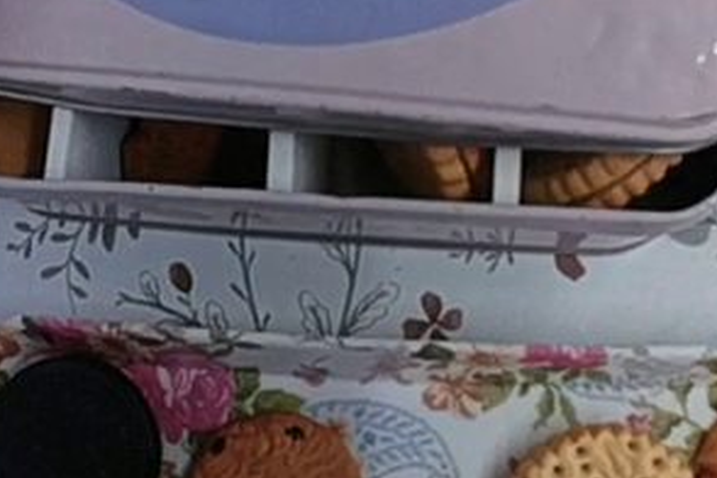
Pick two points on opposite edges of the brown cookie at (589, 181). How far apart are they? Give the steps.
Physical span ~ 2.7 cm
Edge pixels: (523, 181), (659, 181)
Span in the image = 659 - 523 = 136 px
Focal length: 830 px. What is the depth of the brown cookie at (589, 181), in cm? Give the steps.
Distance = focal length * physical span / span in the image = 830 * 2.7 / 136 = 16.5 cm
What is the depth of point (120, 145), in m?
0.18
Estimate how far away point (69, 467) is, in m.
0.18
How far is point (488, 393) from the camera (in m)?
0.19
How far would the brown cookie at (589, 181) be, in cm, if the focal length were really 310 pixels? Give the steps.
Distance = focal length * physical span / span in the image = 310 * 2.7 / 136 = 6.2 cm
